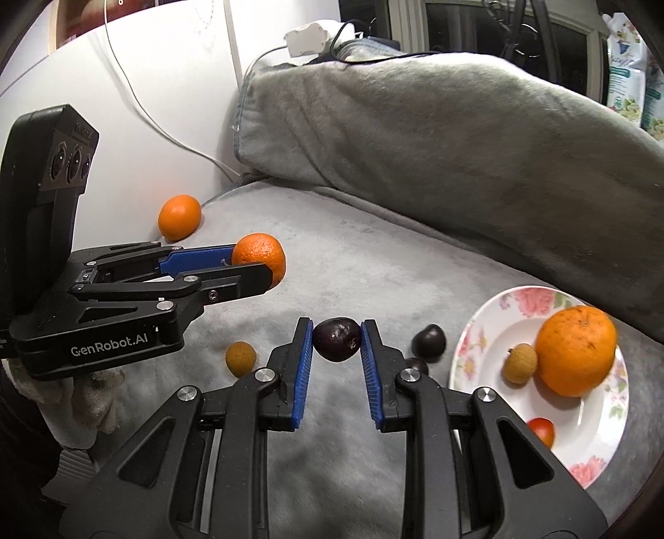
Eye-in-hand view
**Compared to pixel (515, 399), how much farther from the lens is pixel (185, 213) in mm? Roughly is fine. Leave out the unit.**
191

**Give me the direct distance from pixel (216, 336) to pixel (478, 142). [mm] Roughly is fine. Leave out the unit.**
295

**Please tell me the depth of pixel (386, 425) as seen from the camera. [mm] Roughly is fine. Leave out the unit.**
65

